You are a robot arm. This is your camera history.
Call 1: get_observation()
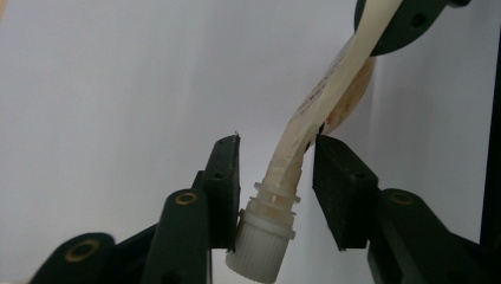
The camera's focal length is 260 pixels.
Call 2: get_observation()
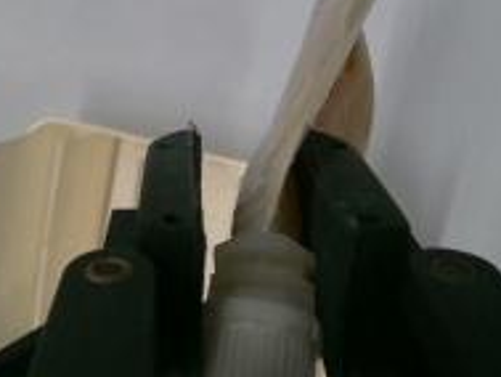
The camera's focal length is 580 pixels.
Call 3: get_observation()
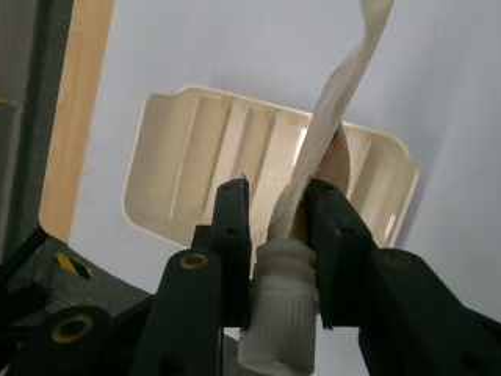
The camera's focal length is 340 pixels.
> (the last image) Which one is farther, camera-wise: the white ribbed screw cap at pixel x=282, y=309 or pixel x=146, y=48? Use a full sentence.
Of the white ribbed screw cap at pixel x=282, y=309 and pixel x=146, y=48, the one farther from the camera is pixel x=146, y=48.
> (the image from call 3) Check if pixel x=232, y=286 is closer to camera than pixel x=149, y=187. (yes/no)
yes
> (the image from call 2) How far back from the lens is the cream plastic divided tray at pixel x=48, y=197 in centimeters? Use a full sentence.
Looking through the camera, the cream plastic divided tray at pixel x=48, y=197 is about 32.5 centimeters away.
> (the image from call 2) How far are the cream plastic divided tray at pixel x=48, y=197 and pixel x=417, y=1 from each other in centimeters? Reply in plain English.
Straight-line distance, the cream plastic divided tray at pixel x=48, y=197 to pixel x=417, y=1: 23.5 centimeters.
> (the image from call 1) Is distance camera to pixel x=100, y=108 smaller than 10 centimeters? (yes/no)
no
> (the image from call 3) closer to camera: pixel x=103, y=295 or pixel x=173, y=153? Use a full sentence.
Out of pixel x=103, y=295 and pixel x=173, y=153, closest to the camera is pixel x=173, y=153.
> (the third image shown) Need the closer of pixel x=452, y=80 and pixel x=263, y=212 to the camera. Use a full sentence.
Of pixel x=263, y=212 and pixel x=452, y=80, the one nearer the lens is pixel x=452, y=80.
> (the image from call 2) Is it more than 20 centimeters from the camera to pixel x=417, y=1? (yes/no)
yes
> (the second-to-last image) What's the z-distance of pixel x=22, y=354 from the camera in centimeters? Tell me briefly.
The distance from the camera to pixel x=22, y=354 is 7.0 centimeters.
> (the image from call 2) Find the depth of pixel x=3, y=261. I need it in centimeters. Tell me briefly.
The distance between the lens and pixel x=3, y=261 is 34.2 centimeters.
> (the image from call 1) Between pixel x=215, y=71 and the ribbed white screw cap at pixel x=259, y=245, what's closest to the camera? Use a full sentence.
Between the ribbed white screw cap at pixel x=259, y=245 and pixel x=215, y=71, the nearer to the camera turns out to be the ribbed white screw cap at pixel x=259, y=245.
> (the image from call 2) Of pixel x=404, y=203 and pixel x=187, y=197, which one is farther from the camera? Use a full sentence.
Between pixel x=187, y=197 and pixel x=404, y=203, the more distant from the lens is pixel x=404, y=203.
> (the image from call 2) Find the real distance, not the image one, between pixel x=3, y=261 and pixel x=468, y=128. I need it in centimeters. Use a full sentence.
Taking depth into account, pixel x=3, y=261 and pixel x=468, y=128 are 28.1 centimeters apart.
